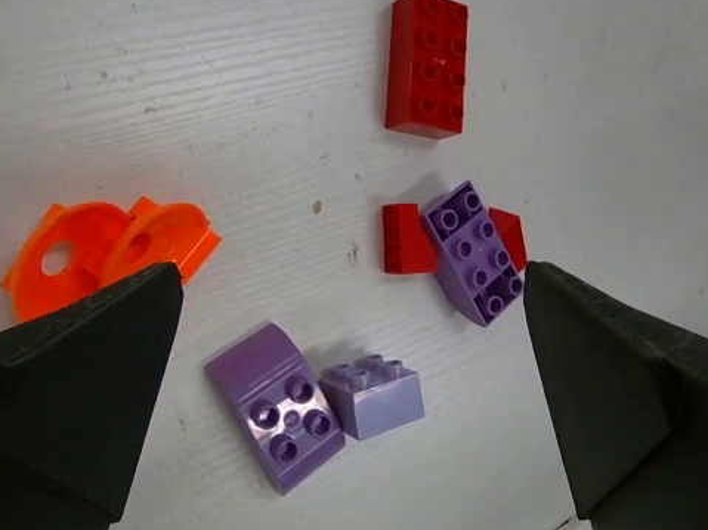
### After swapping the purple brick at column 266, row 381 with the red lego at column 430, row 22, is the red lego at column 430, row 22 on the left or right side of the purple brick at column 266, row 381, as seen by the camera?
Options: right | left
left

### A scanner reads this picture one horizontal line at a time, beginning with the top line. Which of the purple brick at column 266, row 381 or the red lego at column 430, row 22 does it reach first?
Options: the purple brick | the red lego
the red lego

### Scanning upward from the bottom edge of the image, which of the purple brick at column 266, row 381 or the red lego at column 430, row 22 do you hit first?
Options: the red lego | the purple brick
the purple brick

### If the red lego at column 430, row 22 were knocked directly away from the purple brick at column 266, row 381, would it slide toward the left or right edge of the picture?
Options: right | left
right

